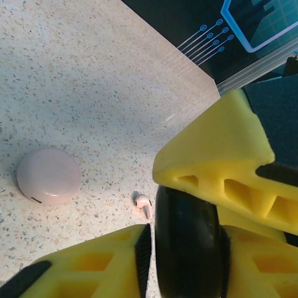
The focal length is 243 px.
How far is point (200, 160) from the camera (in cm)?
6.6
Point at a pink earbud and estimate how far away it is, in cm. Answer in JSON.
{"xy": [143, 203], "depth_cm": 27.9}
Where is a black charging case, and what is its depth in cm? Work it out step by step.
Location: (186, 242)
Edge pixels: (154, 242), (227, 242)
Size in the image = 227 - 154 = 73 px
Physical size ~ 2.3 cm
Depth = focal length * physical size / size in the image = 243 * 2.3 / 73 = 7.7 cm
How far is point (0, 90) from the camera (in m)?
0.206
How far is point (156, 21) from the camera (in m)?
0.561
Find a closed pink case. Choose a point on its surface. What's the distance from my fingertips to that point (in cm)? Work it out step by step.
Where the fingertips would meet: at (183, 237), depth ~ 9.3 cm
Closed pink case: at (48, 175), depth ~ 18.9 cm
Ahead = object depth - fingertip depth = 18.9 - 9.3 = 9.6 cm
Right of the fingertips ~ -10.5 cm
Down from the fingertips ~ -1.3 cm
Straight-line distance = sqrt(ahead**2 + right**2 + down**2) = sqrt(9.6**2 + (-10.5)**2 + (-1.3)**2) = 14.3 cm
